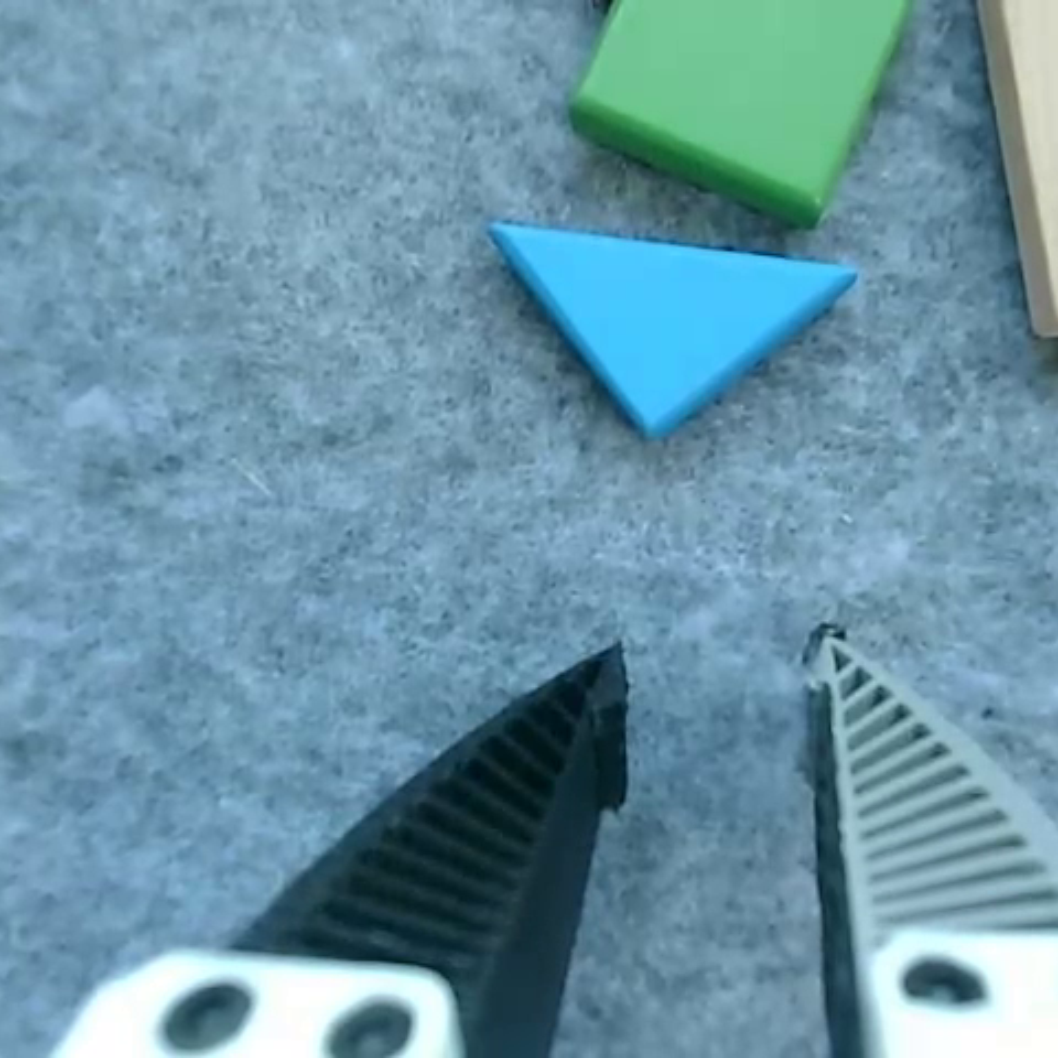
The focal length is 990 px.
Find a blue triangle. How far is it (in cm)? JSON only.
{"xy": [668, 316], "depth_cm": 12.2}
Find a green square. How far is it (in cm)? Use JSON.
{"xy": [739, 91], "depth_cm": 12.2}
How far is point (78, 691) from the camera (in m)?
0.126
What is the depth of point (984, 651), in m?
0.127
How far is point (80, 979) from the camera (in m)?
0.124
